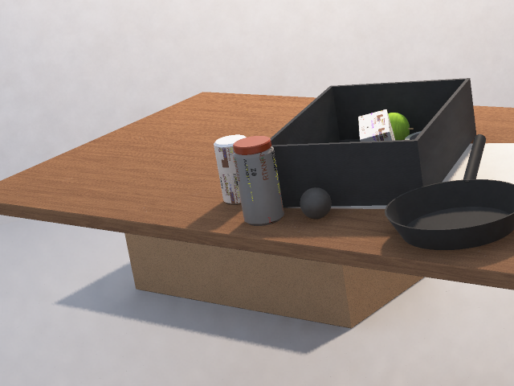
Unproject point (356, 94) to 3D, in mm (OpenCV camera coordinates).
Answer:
(208, -204, 2871)

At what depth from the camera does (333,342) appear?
368.7cm

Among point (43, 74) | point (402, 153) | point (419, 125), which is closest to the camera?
point (402, 153)

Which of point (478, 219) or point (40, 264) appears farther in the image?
point (40, 264)

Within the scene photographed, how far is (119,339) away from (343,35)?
175.4 cm

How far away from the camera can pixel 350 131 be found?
2.906 meters

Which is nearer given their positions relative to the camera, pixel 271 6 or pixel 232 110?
pixel 232 110

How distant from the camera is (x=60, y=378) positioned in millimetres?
3749

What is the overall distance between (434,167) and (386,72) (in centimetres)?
276.2

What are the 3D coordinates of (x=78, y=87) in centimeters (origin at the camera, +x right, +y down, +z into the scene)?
(-65.1, -38.5, 503.4)

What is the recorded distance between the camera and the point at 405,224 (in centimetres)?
236.8

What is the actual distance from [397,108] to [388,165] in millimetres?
405

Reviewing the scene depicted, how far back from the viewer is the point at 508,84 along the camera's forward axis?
536.7 centimetres

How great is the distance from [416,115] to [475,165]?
393 mm

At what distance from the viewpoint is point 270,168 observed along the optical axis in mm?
2476

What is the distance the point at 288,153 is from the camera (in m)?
2.533

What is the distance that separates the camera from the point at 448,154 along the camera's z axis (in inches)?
102.97
